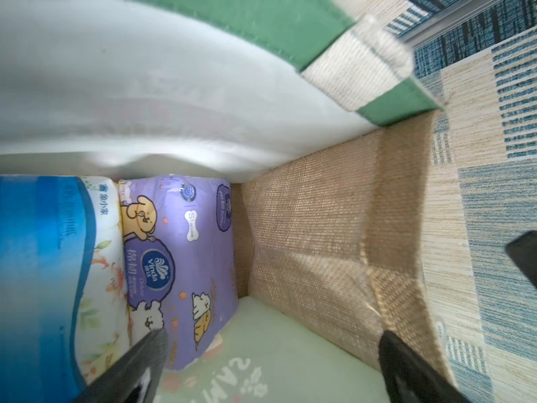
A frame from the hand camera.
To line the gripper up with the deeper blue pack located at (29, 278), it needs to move 13.3 cm to the left.
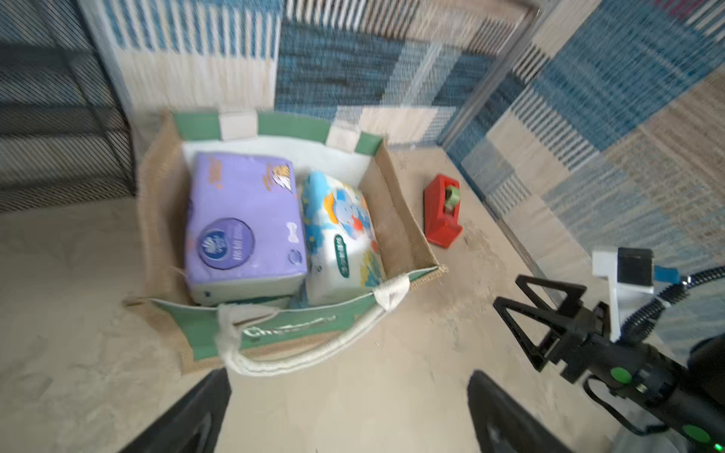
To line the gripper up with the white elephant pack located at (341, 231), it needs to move 1.0 cm to the left.
